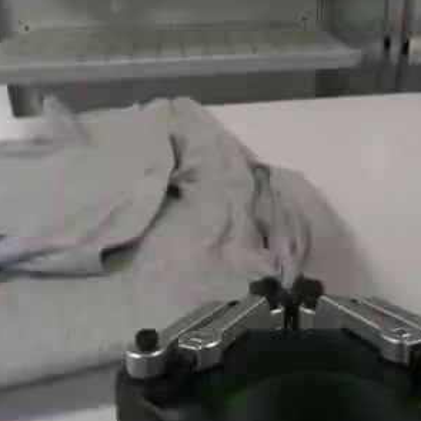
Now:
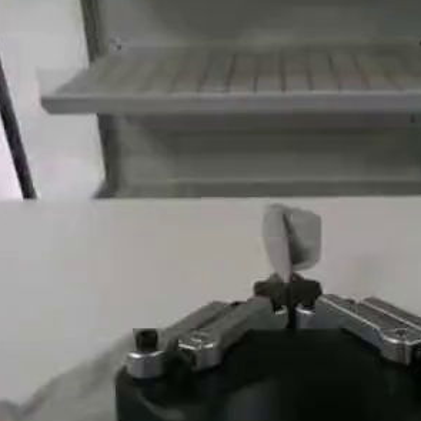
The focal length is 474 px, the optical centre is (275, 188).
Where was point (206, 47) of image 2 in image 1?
[110, 26]
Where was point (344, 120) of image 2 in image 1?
[242, 88]
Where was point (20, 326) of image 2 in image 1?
out of view
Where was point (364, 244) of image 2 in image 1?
[229, 127]
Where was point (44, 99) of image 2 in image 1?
out of view
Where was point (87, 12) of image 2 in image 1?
out of view
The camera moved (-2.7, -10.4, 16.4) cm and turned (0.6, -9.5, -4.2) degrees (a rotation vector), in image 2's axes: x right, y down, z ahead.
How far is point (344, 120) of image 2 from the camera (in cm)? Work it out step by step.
Same point in image 1: (242, 88)
Lens distortion: small
With the camera's turn undone = (242, 88) rotated by (-0.6, 9.5, 4.2) degrees = (328, 94)
Parallax in y = 94 − 120 = -26 px
Pixels from centre = 94 − 188 = -94 px
Depth = (focal length × move down − pixels from centre × move ahead) / parallax = (474 × (-10.4) − (-94) × 16.4) / (-26) = (-4929.6 − (-1541.6)) / (-26) = -3388 / (-26) = 130.3 cm
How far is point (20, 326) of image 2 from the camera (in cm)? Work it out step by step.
Same point in image 1: out of view, so can't triangulate
Estimated depth ≈ 28.4 cm
